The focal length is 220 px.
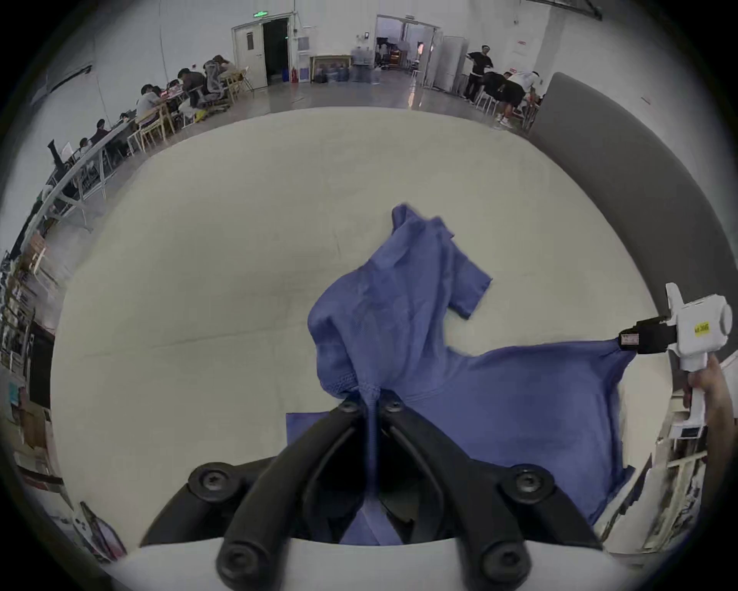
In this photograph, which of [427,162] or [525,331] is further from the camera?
[427,162]

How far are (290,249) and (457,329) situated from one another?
0.243 m

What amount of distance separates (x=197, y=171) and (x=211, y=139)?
0.280m

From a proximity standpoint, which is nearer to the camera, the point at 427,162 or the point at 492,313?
the point at 492,313

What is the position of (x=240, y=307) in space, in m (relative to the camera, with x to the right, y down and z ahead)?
(-0.159, 0.014, 0.240)

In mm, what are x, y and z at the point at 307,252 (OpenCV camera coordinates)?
(-84, -59, 285)

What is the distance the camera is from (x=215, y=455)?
0.513ft

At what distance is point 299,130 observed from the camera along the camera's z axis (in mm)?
505

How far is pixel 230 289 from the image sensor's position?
0.817 ft

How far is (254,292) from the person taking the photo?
0.250 m

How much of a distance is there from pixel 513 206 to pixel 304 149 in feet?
1.665

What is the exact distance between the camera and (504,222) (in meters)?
0.364

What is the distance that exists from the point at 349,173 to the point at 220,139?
557 mm

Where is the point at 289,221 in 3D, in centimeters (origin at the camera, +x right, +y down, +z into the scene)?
(-12.3, -11.6, 31.2)

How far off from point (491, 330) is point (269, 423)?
0.283m

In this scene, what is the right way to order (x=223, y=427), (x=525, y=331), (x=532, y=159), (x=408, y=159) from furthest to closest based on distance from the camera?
(x=532, y=159) > (x=408, y=159) > (x=525, y=331) > (x=223, y=427)

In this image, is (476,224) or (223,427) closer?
(223,427)

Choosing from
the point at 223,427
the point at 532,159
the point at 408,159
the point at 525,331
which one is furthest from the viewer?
the point at 532,159

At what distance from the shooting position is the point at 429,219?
328 mm

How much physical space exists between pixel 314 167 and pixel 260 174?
0.115m

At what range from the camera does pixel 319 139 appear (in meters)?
0.467

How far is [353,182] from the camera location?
37.1 centimetres

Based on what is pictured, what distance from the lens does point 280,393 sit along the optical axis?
0.660 ft
